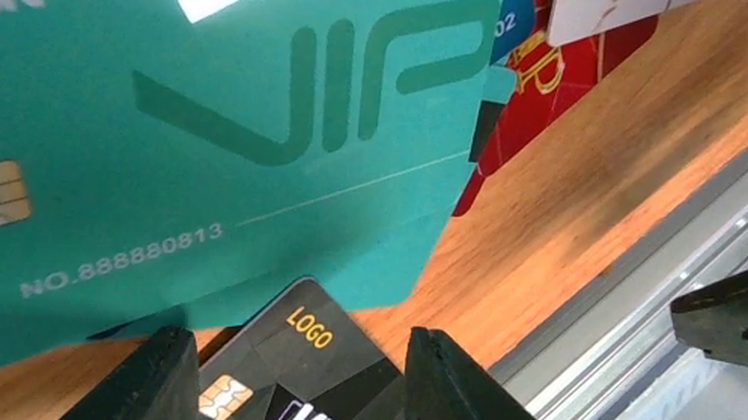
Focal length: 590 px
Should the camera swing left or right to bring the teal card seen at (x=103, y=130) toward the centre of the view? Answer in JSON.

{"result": "left"}

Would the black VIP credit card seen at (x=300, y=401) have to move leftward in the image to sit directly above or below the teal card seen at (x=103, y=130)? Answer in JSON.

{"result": "yes"}

